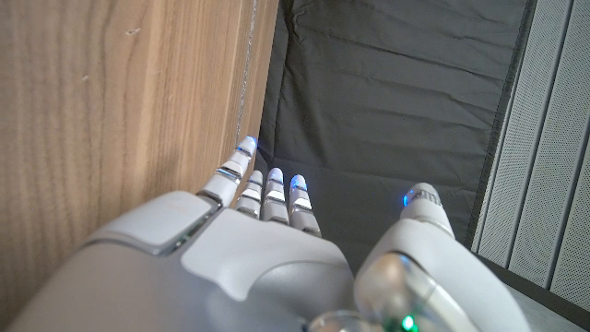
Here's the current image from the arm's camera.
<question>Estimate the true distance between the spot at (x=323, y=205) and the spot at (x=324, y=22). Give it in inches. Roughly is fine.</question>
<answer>21</answer>
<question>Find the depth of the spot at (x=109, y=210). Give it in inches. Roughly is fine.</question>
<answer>5</answer>
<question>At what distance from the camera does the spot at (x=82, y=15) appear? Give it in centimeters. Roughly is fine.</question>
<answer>10</answer>
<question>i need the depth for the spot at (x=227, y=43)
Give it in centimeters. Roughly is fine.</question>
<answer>28</answer>
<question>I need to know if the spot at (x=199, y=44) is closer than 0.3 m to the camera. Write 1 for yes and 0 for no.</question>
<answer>1</answer>
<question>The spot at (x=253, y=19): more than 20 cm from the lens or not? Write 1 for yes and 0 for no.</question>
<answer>1</answer>
